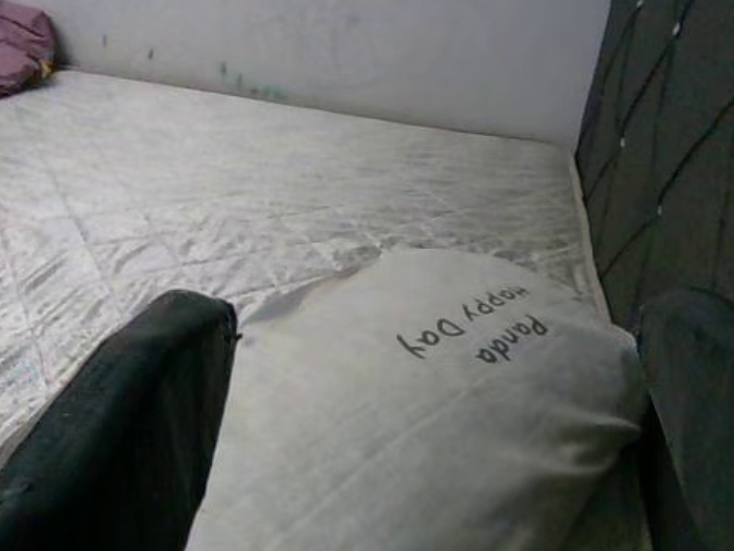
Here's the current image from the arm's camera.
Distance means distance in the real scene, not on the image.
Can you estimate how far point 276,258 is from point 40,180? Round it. About 45 centimetres.
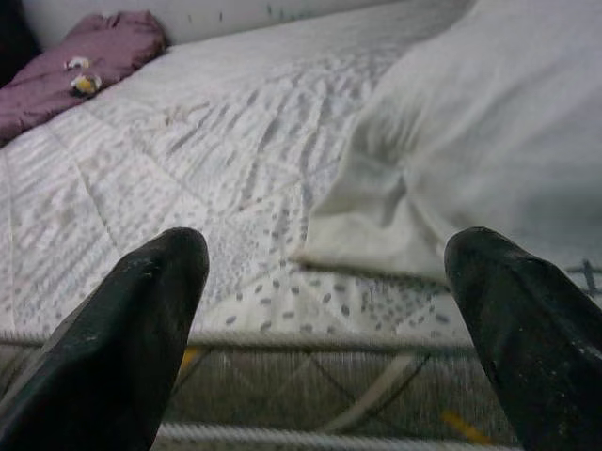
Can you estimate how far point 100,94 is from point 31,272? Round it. About 80 centimetres.
